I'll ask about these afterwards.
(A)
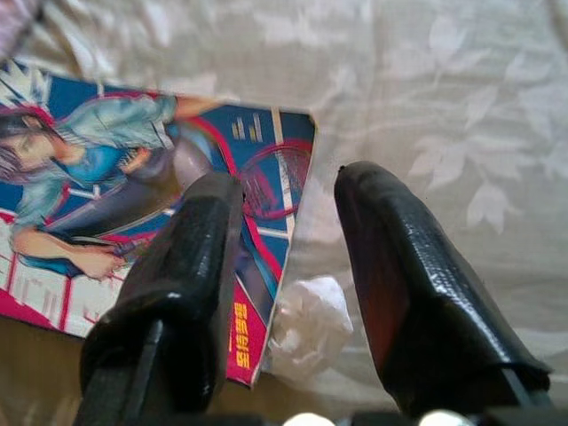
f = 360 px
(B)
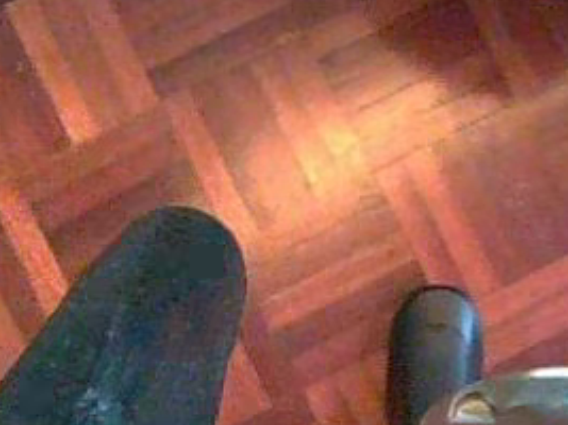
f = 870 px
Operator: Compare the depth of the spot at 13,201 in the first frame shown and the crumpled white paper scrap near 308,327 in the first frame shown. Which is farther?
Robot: The spot at 13,201 in the first frame shown.
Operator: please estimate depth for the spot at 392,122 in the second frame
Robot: 25.8 inches.
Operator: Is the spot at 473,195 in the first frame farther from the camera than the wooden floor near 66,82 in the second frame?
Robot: Nope.
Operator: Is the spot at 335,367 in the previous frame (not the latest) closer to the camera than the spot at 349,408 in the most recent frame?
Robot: Yep.
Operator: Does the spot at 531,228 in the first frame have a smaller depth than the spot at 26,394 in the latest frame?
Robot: Nope.
